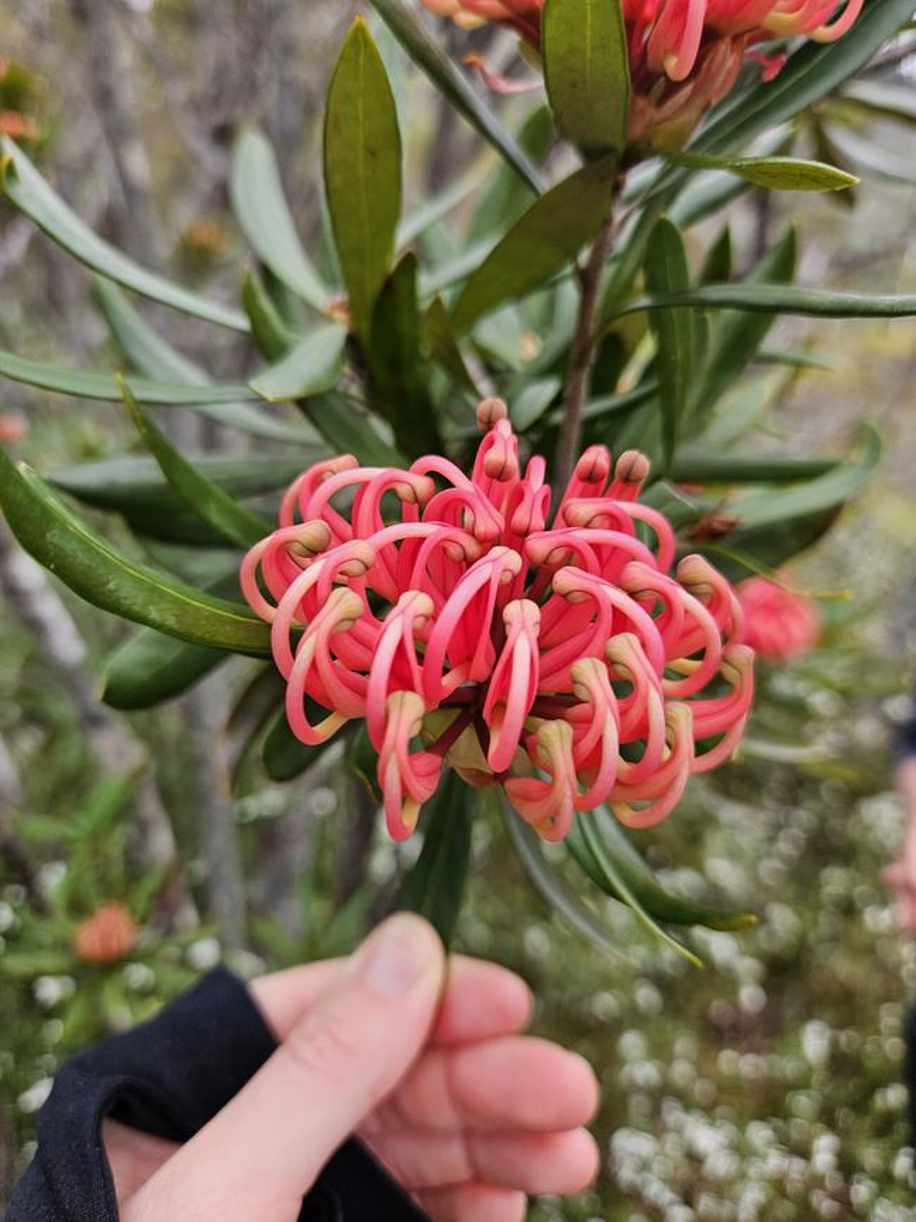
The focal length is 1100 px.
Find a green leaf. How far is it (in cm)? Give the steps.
Position in the image: (361, 169)
Endpoints: (358, 17), (367, 338)
Apparent size = sqrt((367 - 358)**2 + (338 - 17)**2) = 321 px
True size ~ 5.7 cm
Distance from the camera = focal length * true size / apparent size = 1100 * 5.7 / 321 = 19.5 cm
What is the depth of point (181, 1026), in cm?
27.5
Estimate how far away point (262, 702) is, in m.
0.25
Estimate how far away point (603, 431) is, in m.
0.24
